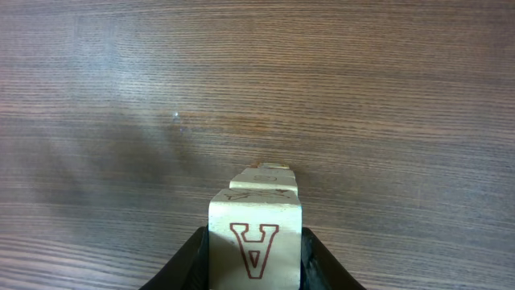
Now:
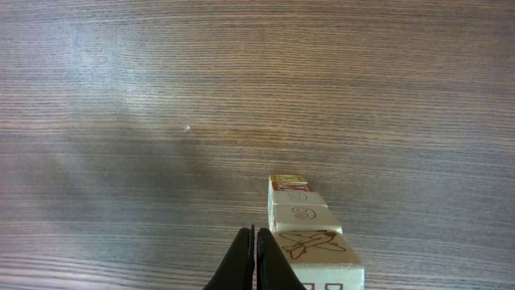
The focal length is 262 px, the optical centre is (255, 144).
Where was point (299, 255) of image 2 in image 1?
[237, 198]
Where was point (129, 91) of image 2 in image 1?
[122, 78]
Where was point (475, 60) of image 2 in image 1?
[468, 49]
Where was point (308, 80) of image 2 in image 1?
[295, 69]
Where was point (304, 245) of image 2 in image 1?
[249, 194]
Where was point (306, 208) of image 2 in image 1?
[270, 176]
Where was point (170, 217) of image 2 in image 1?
[154, 204]
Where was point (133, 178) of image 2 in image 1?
[122, 163]
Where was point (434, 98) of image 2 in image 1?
[425, 88]
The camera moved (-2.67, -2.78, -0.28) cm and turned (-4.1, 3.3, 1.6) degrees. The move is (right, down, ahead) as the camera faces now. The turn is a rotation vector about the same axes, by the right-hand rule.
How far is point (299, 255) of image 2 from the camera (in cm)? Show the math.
Same point in image 1: (237, 198)
Lens distortion: small
With the camera's turn undone = (237, 198) rotated by (4.1, -3.3, -1.6) degrees = (223, 180)
Shift in x = 223 - 299 = -76 px
Pixels from centre = 223 - 255 = -32 px
Depth = (focal length * move right - pixels from centre * move ahead) / shift = (262 * (-2.67) - (-32) * (-0.28)) / (-76) = (-699.54 - 8.96) / (-76) = -708.5 / (-76) = 9.3 cm
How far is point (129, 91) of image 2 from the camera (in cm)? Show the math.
Same point in image 1: (122, 78)
Lens distortion: small
With the camera's turn undone = (122, 78) rotated by (4.1, -3.3, -1.6) degrees = (97, 59)
Shift in x = 97 - 129 = -32 px
Pixels from centre = 97 - 255 = -158 px
Depth = (focal length * move right - pixels from centre * move ahead) / shift = (262 * (-2.67) - (-158) * (-0.28)) / (-32) = (-699.54 - 44.24) / (-32) = -743.78 / (-32) = 23.2 cm
